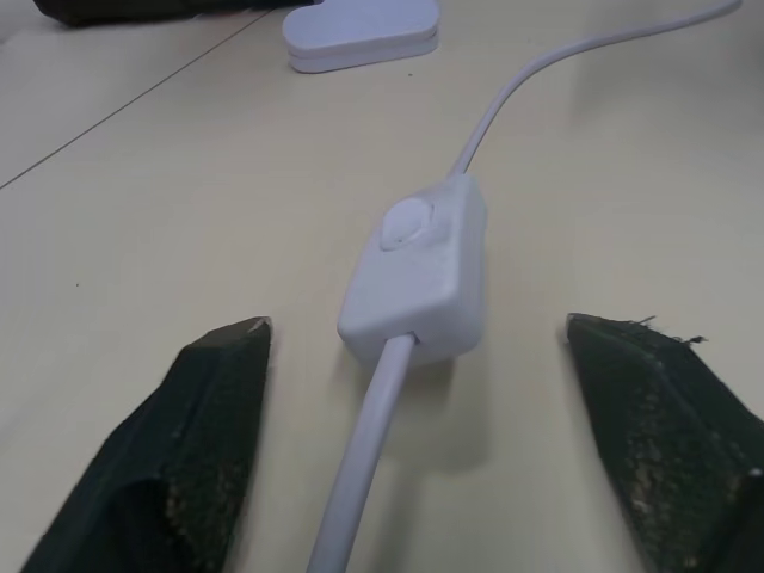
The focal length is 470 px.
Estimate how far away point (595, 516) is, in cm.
7.9
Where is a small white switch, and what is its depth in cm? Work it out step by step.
Position in the image: (410, 215)
Opposite edges: (380, 241), (425, 202)
Apparent size = sqrt((425 - 380)^2 + (241 - 202)^2) = 60 px
True size ≈ 1.3 cm
Depth = focal length * true size / apparent size = 470 * 1.3 / 60 = 10.2 cm
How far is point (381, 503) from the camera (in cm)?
8.6
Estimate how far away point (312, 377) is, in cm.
10.4
